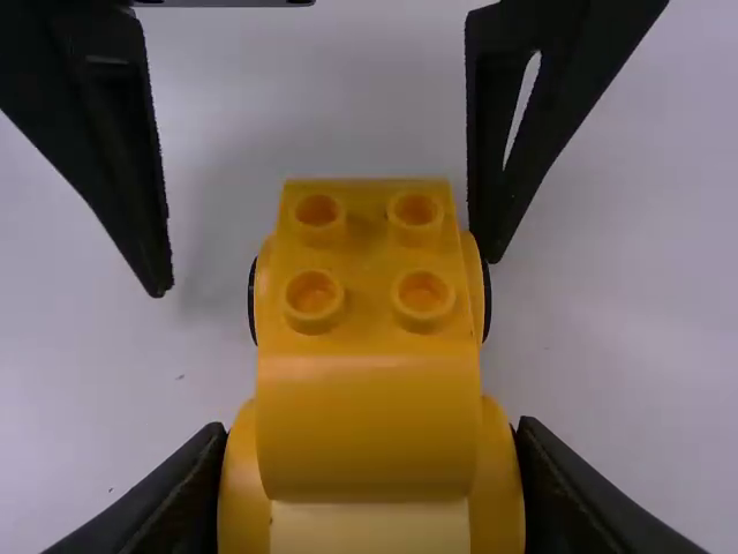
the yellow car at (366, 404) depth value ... 6.7 centimeters
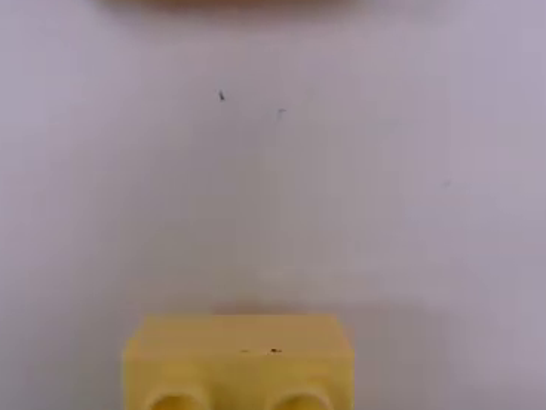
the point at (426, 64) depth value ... 11.6 centimeters
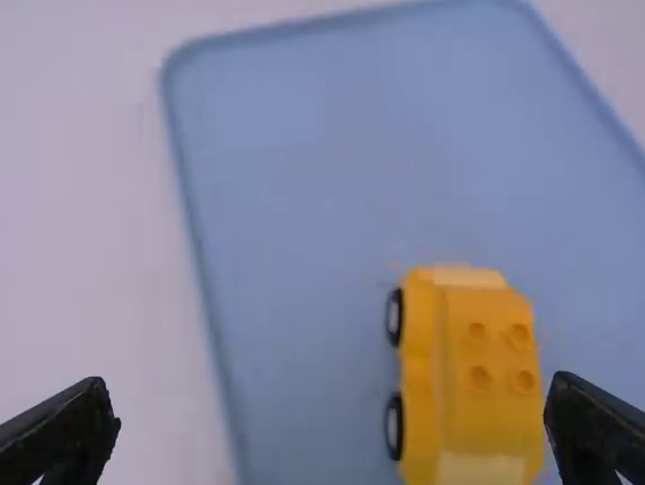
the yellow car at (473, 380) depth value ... 15.6 centimeters
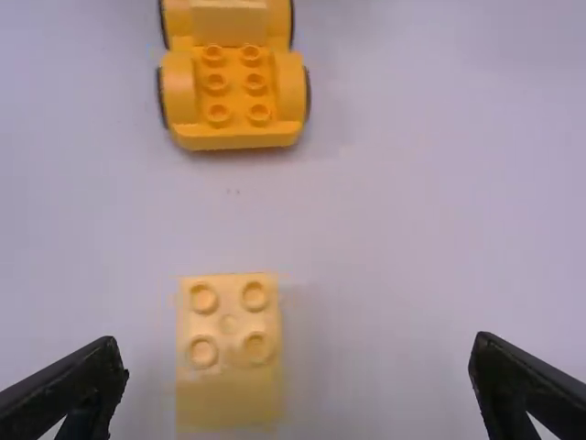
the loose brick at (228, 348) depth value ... 10.5 centimeters
